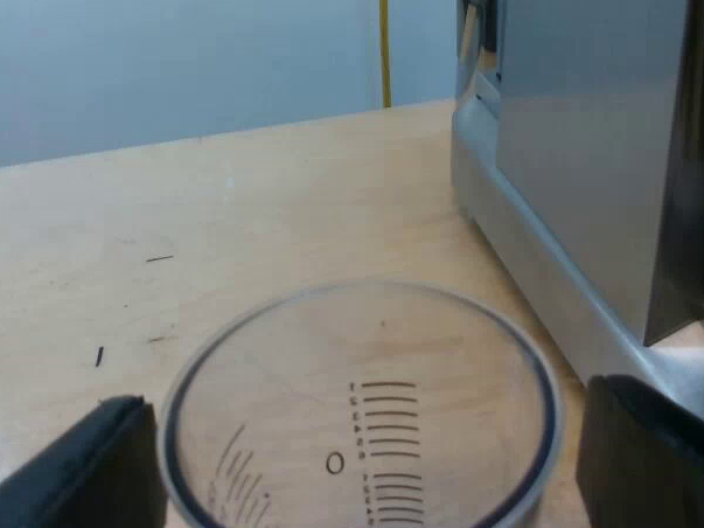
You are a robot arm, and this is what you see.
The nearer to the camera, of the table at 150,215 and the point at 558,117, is the point at 558,117.
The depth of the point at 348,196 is 37.6 centimetres.
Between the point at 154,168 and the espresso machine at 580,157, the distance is 28.8 centimetres.
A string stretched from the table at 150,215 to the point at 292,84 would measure 60.7 centimetres.
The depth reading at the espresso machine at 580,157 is 20.6 centimetres.
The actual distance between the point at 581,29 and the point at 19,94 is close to 86.8 centimetres.
